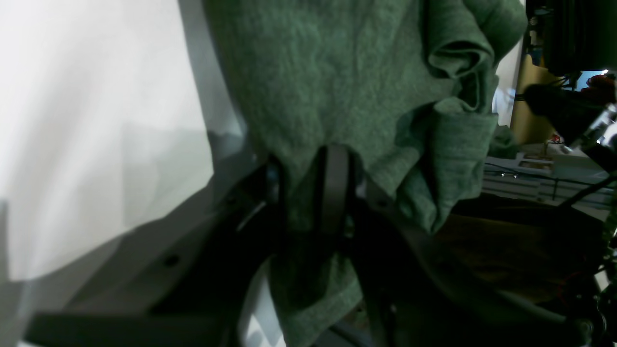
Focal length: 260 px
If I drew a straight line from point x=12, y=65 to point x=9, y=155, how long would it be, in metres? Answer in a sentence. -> Measured in 3D, the distance from point x=12, y=65 to point x=9, y=155 is 0.020 metres.
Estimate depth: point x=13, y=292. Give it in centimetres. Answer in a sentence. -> Point x=13, y=292 has a depth from the camera of 6.4 centimetres.
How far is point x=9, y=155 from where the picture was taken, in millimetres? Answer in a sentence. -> The estimated depth of point x=9, y=155 from the camera is 59 millimetres.
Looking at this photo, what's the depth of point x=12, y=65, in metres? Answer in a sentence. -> The camera is separated from point x=12, y=65 by 0.056 metres.
